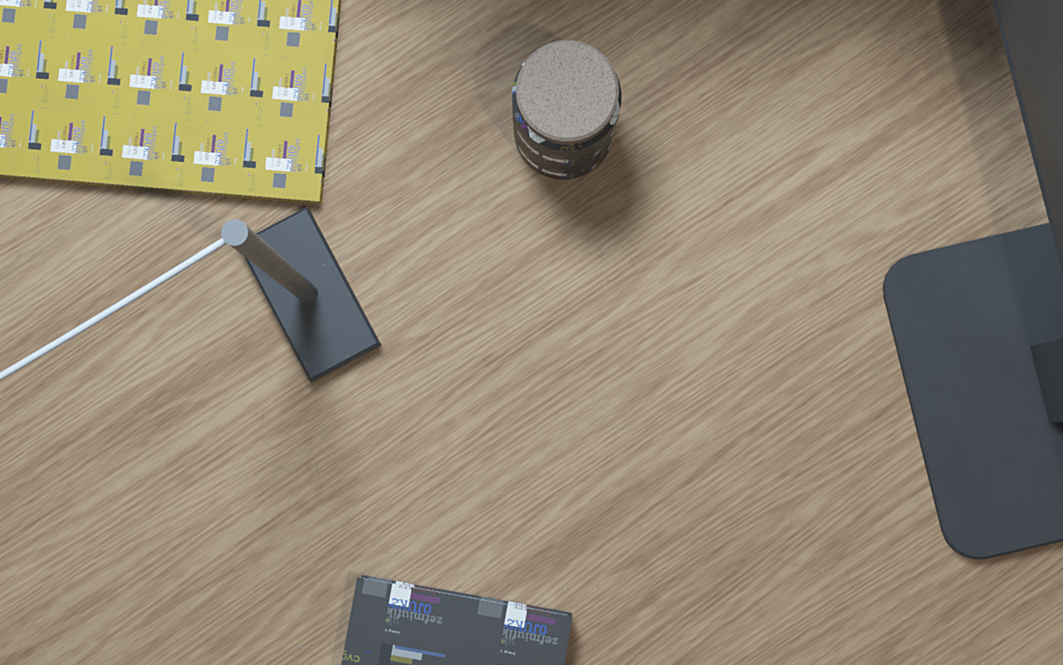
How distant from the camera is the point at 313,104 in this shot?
1253 millimetres

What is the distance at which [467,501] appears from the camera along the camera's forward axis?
4.087ft

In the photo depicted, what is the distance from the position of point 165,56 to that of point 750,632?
0.58 meters

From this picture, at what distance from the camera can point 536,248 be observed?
126.1cm

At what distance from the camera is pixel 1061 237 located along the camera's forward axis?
1.09 metres

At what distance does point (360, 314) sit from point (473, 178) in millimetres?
128

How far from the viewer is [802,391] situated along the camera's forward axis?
49.30 inches

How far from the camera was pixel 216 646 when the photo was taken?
4.060 ft

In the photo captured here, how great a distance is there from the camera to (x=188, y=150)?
4.103 feet

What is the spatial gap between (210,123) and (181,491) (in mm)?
261

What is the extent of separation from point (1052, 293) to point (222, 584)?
2.036 feet

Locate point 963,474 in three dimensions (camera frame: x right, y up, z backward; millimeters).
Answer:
(303, -99, -1237)

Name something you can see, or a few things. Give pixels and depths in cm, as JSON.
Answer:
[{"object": "jar", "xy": [565, 109], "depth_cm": 113.0}]

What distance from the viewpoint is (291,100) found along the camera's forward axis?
125.4cm

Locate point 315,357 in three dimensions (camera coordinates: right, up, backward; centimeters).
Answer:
(-15.1, -1.8, -123.9)
